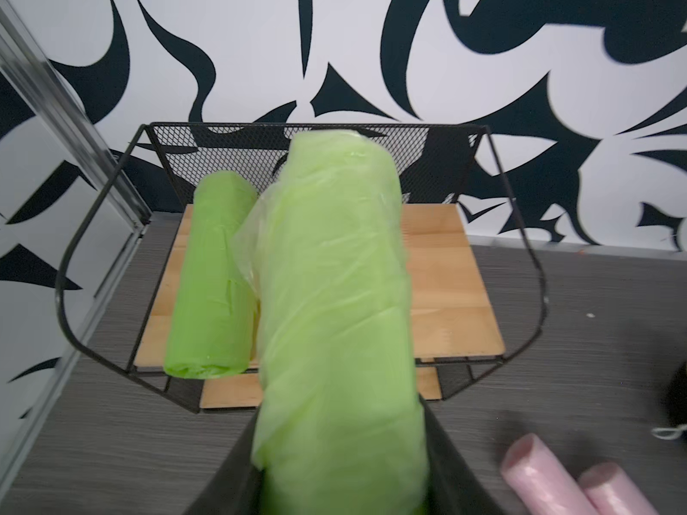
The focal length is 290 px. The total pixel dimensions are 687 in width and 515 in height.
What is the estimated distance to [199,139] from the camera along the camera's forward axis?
1.307 feet

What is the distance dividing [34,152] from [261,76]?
0.308m

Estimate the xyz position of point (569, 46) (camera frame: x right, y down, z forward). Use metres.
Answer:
(0.239, -0.210, 0.302)

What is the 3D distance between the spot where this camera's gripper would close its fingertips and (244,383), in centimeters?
29.3

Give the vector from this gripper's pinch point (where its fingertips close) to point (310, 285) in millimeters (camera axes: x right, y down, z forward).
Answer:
(-8, -40, -14)

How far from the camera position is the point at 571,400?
377mm

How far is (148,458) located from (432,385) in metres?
0.332

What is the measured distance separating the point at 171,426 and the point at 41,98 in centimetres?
40.3

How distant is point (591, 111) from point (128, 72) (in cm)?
56.5

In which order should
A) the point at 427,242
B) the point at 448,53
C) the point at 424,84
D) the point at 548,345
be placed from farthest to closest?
the point at 548,345, the point at 424,84, the point at 448,53, the point at 427,242

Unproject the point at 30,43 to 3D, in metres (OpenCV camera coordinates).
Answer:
(-0.351, -0.223, 0.308)

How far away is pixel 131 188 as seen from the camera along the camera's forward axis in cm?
48.1

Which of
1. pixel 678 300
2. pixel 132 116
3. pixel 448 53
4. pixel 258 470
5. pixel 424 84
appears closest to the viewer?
pixel 258 470

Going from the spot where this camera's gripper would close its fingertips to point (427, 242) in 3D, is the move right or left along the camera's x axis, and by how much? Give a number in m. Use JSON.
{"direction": "right", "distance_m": 0.084}

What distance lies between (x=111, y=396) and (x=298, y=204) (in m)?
0.400

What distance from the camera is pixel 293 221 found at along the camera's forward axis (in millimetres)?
97

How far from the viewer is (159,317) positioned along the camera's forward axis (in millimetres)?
223

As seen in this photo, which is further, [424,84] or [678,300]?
[678,300]

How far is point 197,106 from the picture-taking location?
36.1cm

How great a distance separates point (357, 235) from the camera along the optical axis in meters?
0.091

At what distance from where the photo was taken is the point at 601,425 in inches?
14.28

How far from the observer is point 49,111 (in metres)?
0.352

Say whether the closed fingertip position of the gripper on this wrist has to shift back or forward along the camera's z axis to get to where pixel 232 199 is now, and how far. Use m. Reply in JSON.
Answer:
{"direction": "forward", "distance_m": 0.135}

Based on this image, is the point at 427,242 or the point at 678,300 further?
the point at 678,300

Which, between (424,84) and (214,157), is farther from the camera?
(214,157)

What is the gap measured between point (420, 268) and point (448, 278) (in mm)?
26

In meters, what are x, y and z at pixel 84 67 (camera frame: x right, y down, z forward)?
(-0.309, -0.212, 0.329)
